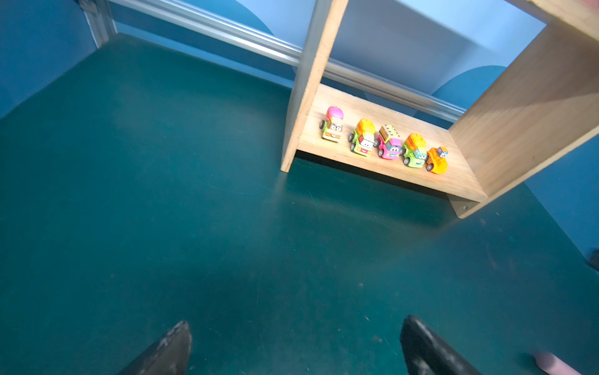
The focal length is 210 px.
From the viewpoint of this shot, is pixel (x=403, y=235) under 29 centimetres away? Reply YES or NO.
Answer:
NO
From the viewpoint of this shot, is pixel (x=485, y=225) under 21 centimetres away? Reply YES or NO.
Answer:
NO
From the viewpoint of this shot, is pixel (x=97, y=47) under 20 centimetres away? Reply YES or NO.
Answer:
NO
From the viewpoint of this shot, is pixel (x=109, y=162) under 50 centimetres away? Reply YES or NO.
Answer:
YES
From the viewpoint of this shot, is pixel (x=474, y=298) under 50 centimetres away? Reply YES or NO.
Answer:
YES
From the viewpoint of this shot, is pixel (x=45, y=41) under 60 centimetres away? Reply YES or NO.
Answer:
YES
